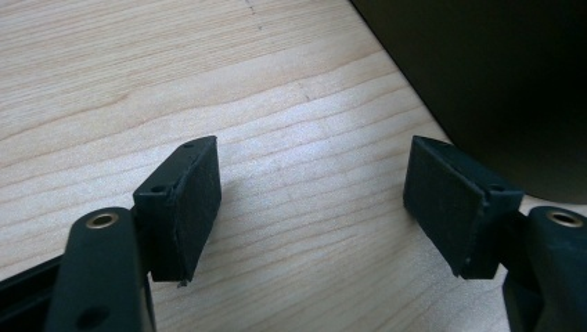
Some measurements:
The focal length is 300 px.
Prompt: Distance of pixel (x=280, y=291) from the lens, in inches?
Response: 3.6 inches

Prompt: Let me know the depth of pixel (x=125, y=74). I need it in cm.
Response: 12.8 centimeters

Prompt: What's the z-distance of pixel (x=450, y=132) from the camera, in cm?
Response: 11.3 centimeters

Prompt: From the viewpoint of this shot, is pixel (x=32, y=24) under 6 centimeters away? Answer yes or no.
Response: No

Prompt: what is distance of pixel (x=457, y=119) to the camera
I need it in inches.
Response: 4.2 inches

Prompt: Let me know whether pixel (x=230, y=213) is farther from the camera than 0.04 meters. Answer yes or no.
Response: Yes

